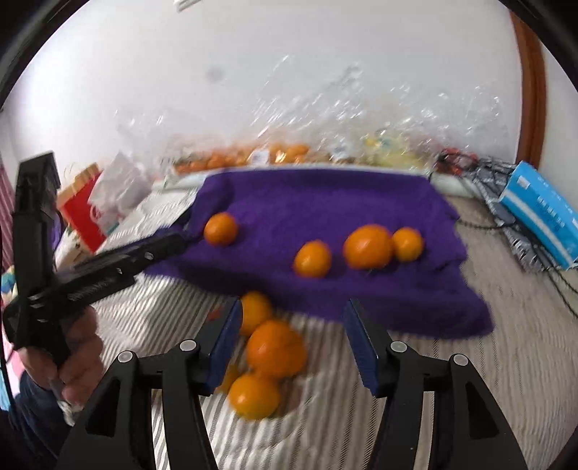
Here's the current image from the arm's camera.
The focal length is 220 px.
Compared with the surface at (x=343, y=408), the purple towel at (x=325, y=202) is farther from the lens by 7.0 inches.
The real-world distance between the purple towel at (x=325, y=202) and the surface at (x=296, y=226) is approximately 2.4 inches.
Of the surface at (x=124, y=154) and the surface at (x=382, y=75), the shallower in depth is the surface at (x=382, y=75).
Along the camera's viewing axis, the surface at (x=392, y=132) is 12.3 inches out.
